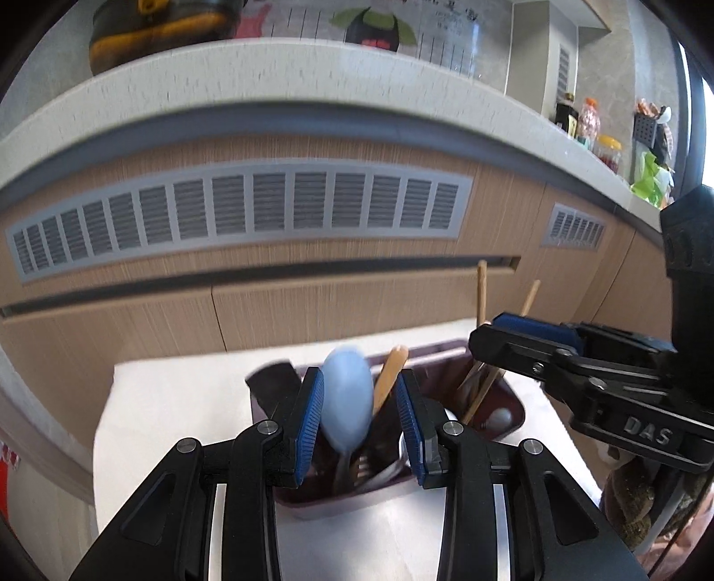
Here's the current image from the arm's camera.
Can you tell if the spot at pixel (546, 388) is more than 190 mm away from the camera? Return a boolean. False
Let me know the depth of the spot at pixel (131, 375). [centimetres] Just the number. 25.0
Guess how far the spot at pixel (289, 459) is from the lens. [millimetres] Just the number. 69
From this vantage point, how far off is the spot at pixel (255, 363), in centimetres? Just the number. 30.7
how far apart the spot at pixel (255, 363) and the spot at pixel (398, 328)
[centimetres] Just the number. 19.8
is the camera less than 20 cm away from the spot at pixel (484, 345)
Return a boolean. True
